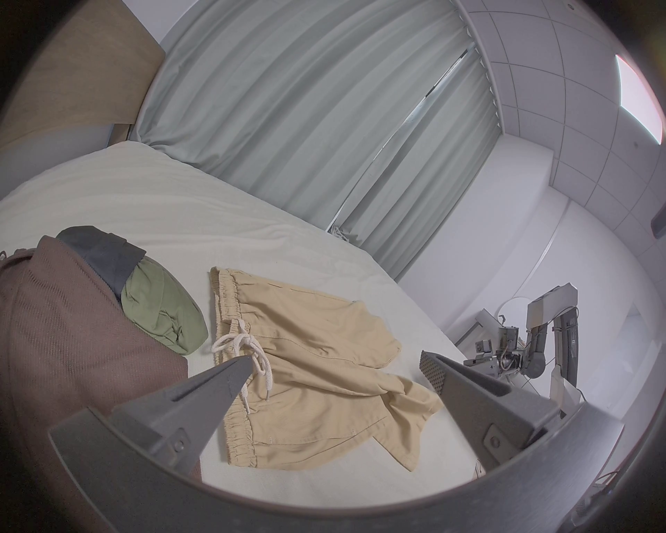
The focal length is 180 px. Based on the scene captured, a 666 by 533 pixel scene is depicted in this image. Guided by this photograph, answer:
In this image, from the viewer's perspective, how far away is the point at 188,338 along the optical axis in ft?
0.572

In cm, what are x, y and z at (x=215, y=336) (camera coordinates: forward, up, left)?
(22.2, -10.0, 16.9)

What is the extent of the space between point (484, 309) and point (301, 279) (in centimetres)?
235.6

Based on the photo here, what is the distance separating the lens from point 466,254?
6.183 ft

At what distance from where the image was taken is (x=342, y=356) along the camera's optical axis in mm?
290

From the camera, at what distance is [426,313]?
2.087 metres

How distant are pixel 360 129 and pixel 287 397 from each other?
1.375 meters

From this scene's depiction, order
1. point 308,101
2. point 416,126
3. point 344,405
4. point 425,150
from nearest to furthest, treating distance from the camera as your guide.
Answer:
point 344,405
point 308,101
point 416,126
point 425,150

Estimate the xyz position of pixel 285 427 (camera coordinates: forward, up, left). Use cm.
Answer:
(17.1, -19.7, 5.8)

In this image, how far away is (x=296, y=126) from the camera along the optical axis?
0.864m

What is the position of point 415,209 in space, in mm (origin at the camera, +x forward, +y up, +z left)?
(1702, 586, -845)

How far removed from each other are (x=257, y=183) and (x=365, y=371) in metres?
1.112

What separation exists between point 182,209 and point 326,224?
1.087 metres

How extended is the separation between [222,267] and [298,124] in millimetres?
971

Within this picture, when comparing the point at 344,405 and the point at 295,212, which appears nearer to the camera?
the point at 344,405

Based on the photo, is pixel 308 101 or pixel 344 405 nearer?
pixel 344 405

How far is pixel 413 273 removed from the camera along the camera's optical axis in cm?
222.2

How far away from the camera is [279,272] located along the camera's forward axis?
0.473 metres

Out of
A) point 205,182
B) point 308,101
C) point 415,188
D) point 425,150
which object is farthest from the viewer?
point 415,188

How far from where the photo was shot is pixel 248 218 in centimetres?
64.3

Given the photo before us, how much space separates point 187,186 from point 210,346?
62.9cm

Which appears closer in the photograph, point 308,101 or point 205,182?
point 205,182

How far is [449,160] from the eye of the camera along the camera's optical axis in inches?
57.04
